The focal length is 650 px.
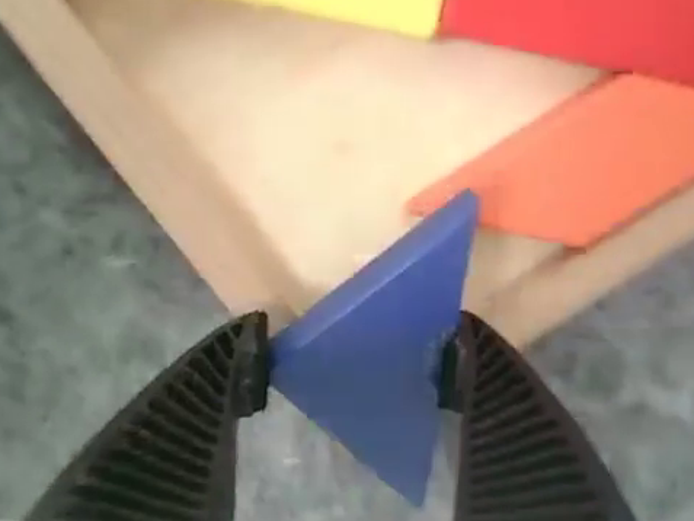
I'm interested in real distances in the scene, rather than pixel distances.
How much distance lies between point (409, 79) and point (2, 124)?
0.255 feet

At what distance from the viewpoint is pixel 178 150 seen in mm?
122

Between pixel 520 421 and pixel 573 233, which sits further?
pixel 573 233

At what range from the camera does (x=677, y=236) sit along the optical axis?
5.14 inches

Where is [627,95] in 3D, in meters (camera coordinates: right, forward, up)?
(0.053, 0.121, 0.031)

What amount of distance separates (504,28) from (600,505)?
80mm

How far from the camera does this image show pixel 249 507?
153mm

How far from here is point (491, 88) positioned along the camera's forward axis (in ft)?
0.409

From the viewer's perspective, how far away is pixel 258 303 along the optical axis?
0.428ft

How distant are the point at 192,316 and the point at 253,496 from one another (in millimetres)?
45

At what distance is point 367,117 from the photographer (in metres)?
0.126

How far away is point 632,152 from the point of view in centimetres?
12.4

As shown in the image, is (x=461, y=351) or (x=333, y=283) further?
(x=333, y=283)

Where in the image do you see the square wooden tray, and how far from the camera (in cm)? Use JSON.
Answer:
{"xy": [93, 101], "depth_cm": 11.6}

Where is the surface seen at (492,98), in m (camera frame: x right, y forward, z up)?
(0.028, 0.125, 0.031)

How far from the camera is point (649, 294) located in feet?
0.467

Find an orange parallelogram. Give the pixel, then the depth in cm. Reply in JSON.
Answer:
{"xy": [616, 160], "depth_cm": 12.5}

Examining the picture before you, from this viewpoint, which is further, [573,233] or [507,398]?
[573,233]
